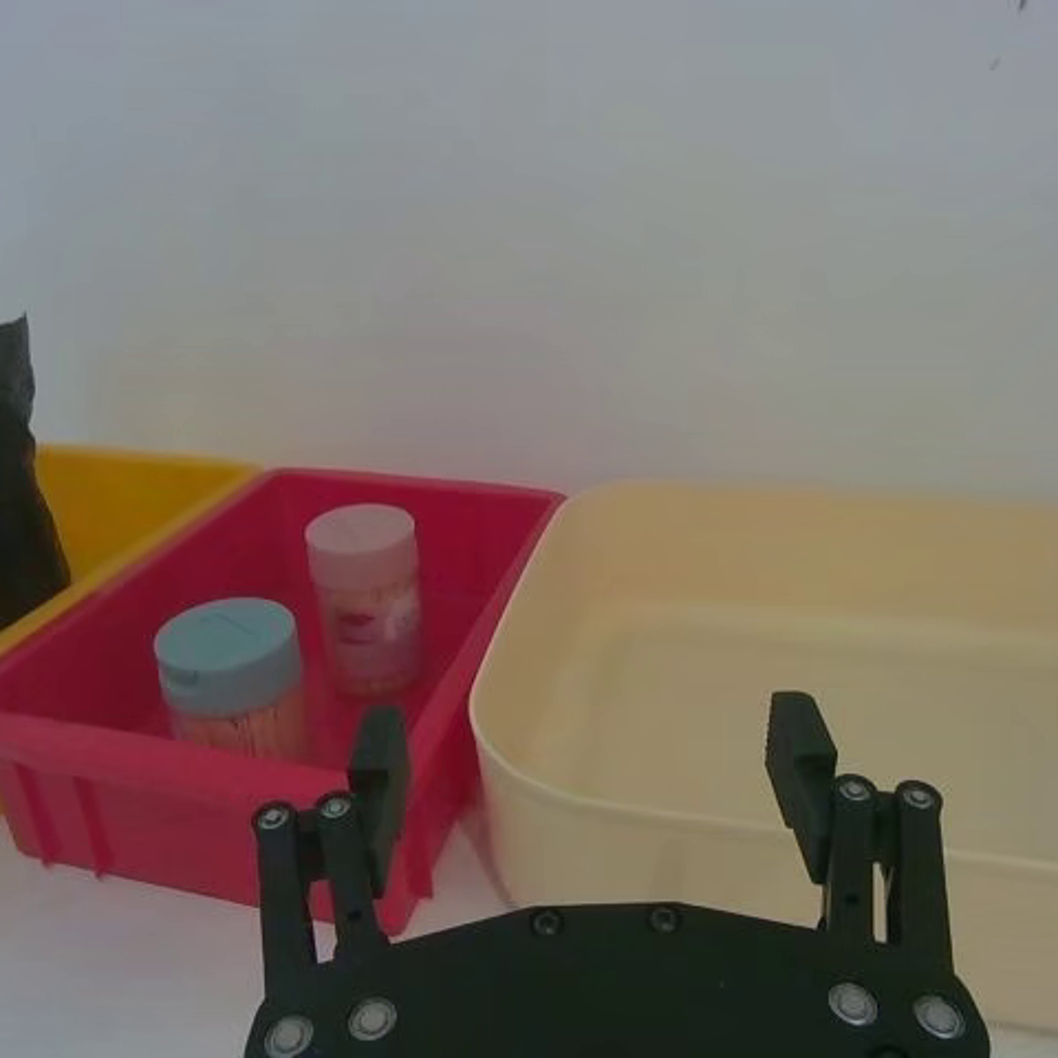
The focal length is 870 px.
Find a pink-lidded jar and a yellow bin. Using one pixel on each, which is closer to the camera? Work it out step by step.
Pink-lidded jar: at (362, 549), depth: about 38.0 cm
Yellow bin: at (117, 501), depth: about 53.7 cm
Depths: 38.0 < 53.7
Closer to the camera: pink-lidded jar
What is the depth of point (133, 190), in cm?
51.7
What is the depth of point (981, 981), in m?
0.246
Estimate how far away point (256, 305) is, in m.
0.535
